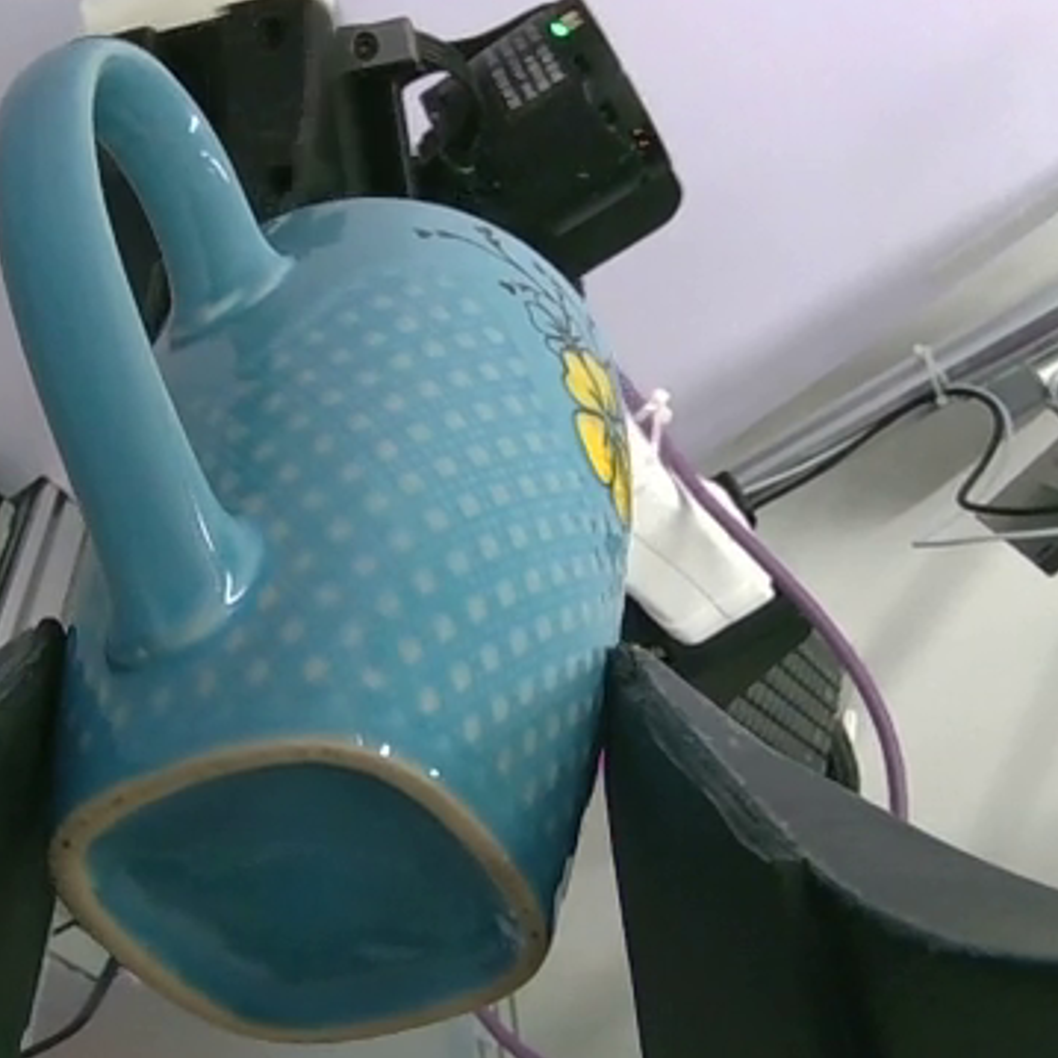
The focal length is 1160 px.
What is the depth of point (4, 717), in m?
0.114
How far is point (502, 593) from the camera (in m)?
0.134
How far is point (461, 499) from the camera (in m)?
0.137
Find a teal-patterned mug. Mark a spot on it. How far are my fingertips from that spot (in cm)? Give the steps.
Where the fingertips would meet: pixel (347, 666), depth ≈ 14.9 cm
Teal-patterned mug: pixel (355, 478), depth ≈ 13.4 cm
Ahead = object depth - fingertip depth = 13.4 - 14.9 = -1.5 cm
Right of the fingertips ≈ 0.1 cm
Down from the fingertips ≈ -2.3 cm
Total distance = √(ahead² + right² + down²) = √((-1.5)² + 0.1² + (-2.3)²) = 2.7 cm
